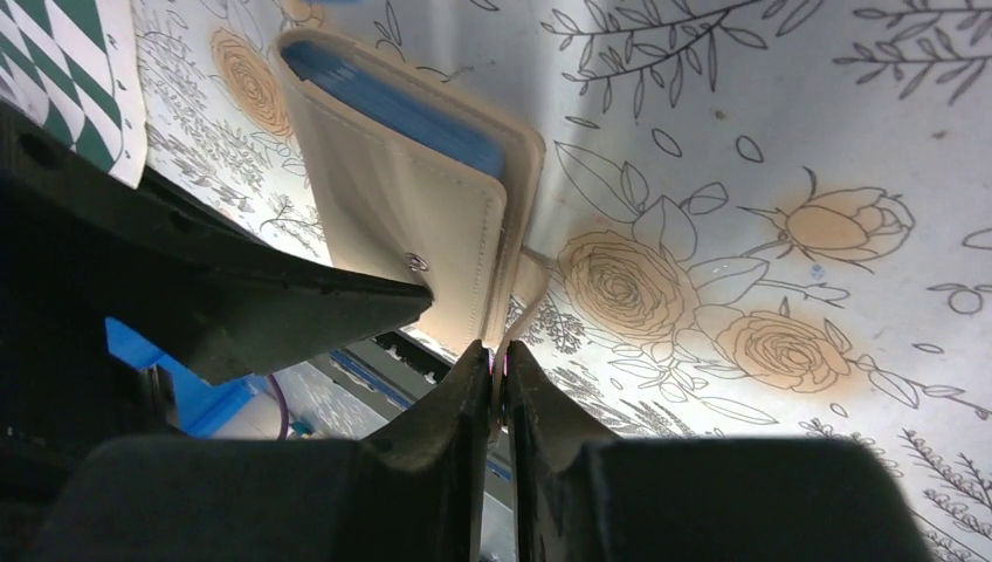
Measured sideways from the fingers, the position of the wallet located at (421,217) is 0.022 metres to the left.
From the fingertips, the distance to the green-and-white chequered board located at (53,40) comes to 0.295 metres.
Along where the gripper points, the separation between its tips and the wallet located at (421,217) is 0.029 metres.
